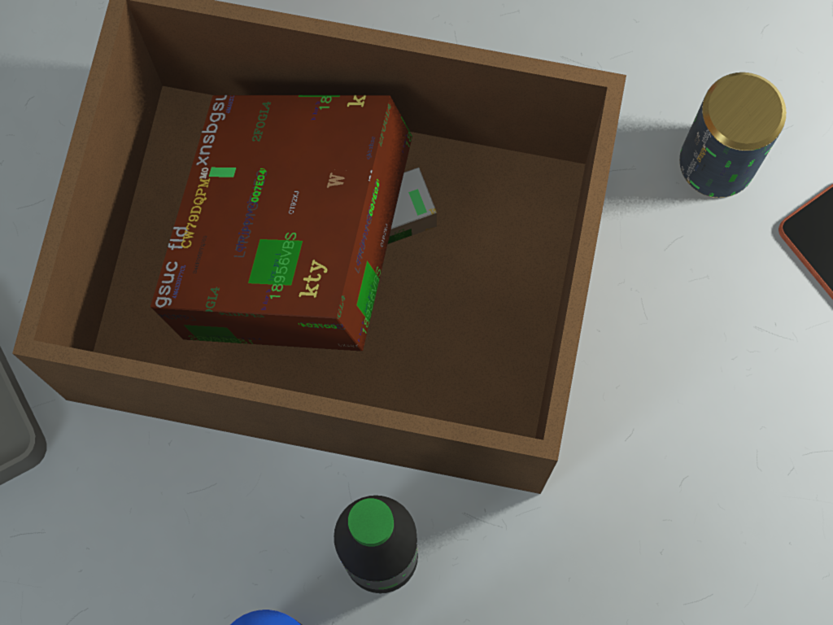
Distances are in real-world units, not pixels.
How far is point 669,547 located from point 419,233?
333mm

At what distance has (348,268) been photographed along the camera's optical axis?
114.2cm

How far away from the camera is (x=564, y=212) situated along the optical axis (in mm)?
1301

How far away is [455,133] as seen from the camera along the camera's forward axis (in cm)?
130.4

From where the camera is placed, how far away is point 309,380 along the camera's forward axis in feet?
4.151

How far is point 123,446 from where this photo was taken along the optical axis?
125.5 centimetres

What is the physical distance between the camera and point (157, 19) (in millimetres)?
1197

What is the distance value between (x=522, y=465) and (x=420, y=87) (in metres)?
0.318

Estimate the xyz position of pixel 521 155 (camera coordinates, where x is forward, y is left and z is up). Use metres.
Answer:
(1.314, -0.090, 0.135)

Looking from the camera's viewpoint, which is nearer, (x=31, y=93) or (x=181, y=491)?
(x=181, y=491)

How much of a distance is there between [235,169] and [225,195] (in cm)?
2.4

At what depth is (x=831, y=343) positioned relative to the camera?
1.273 m

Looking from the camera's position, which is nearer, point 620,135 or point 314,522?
point 314,522

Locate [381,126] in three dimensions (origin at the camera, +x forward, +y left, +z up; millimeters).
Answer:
(1192, 27, 145)

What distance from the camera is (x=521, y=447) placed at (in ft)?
3.547

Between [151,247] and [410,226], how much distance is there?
0.222 m

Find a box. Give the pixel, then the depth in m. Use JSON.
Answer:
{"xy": [285, 221], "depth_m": 1.179}
